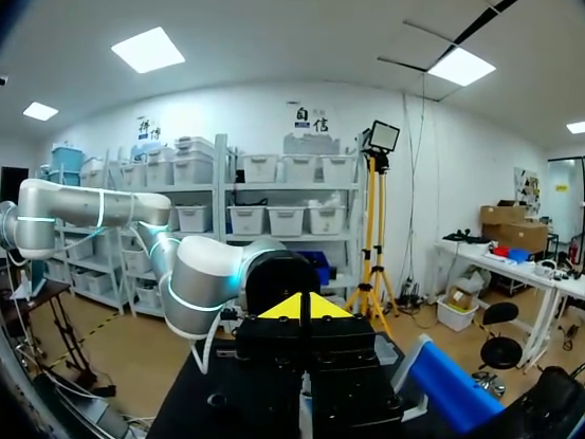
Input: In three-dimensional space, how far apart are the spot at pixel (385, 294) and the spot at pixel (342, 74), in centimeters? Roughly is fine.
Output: 255 cm
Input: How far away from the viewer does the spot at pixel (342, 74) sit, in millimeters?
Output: 2032 mm
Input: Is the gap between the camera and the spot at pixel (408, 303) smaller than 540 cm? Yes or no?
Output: yes
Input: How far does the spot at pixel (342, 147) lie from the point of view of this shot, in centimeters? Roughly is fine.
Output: 227 cm
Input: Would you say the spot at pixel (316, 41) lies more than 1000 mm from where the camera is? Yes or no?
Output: yes
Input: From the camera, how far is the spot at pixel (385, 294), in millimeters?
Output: 2341 mm
